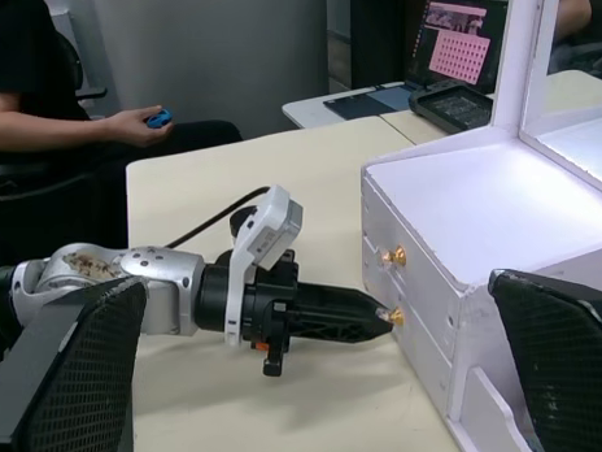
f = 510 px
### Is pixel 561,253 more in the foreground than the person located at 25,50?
yes

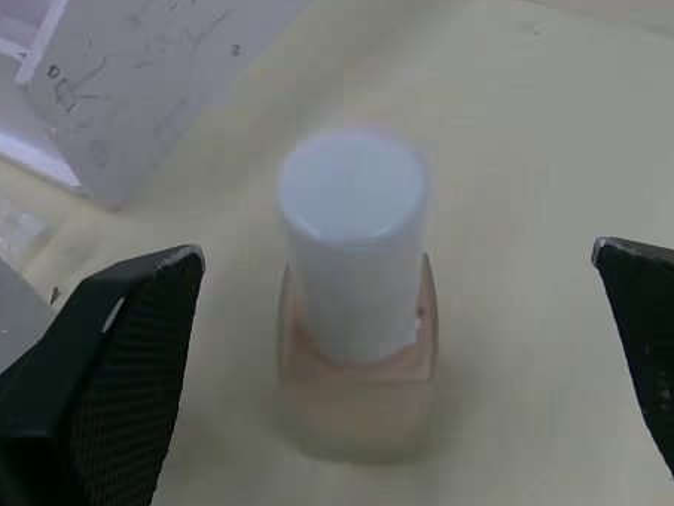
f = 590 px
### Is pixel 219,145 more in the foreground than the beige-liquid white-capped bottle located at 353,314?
no

